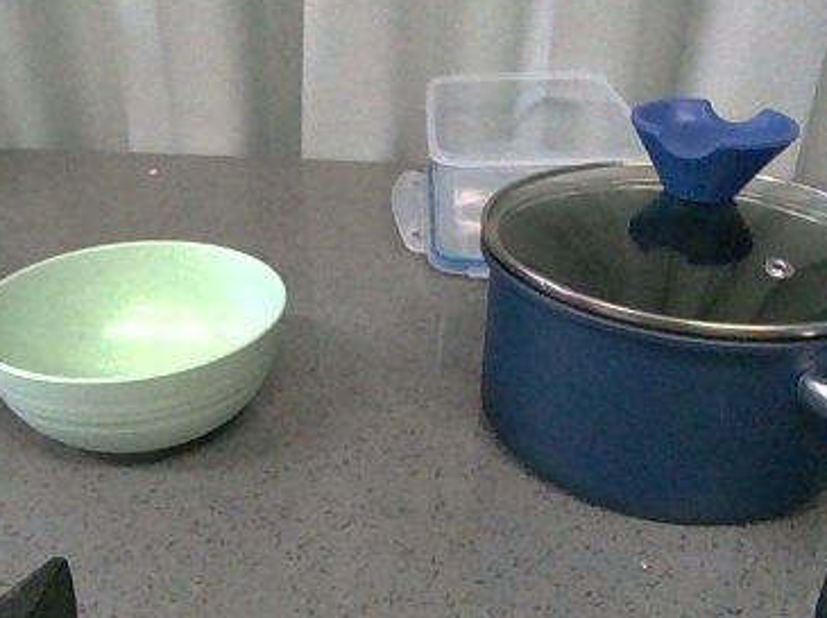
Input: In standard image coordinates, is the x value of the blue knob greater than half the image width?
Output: yes
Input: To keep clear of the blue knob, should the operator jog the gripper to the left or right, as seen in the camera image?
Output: left
